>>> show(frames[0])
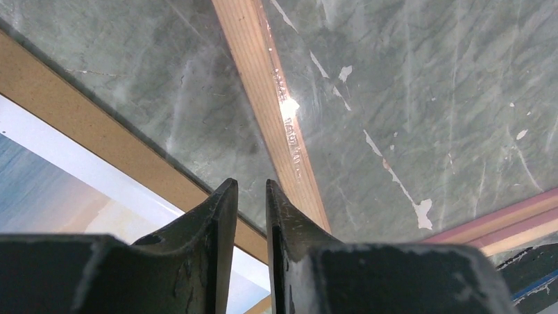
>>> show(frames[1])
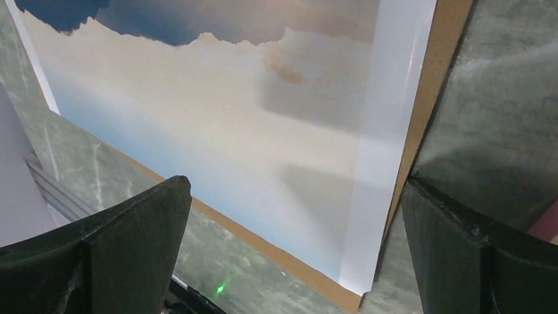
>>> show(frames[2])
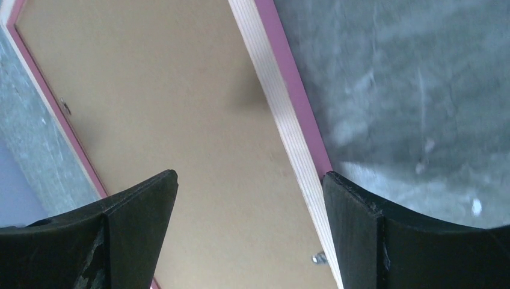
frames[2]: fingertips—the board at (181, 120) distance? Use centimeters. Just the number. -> 10.1
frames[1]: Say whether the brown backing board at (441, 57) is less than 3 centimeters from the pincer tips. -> No.
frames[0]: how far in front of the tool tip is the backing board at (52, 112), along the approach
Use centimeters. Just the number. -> 1.5
